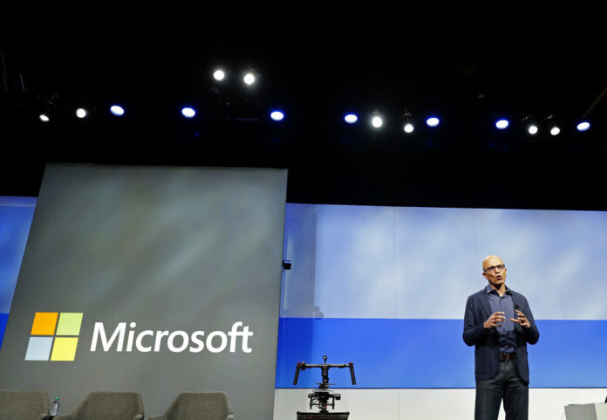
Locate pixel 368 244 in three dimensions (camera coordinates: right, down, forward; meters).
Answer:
(0.88, 0.46, 6.73)

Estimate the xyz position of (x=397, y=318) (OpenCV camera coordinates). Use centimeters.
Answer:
(120, 139, 637)

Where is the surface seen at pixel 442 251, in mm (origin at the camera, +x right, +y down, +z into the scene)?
(1876, 565, 6699)

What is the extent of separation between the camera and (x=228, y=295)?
543cm

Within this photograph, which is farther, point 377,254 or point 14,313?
point 377,254

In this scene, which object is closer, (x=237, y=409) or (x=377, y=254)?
(x=237, y=409)

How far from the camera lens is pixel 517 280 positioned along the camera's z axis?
6.55 meters

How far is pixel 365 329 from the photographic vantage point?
630 centimetres

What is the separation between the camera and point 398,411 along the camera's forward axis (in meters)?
5.94

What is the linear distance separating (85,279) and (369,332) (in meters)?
3.43

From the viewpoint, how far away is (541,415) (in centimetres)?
588

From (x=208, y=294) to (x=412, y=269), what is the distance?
9.06 ft

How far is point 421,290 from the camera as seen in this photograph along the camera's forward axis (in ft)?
21.4

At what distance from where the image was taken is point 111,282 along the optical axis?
5453 millimetres

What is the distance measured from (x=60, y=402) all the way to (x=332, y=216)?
385 centimetres

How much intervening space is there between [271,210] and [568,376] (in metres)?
4.16

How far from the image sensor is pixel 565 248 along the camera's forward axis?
6.73 m

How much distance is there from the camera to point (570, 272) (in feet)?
21.7

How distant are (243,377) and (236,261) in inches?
48.9

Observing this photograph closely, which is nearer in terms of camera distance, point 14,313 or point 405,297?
point 14,313

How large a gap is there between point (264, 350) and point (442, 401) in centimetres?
236
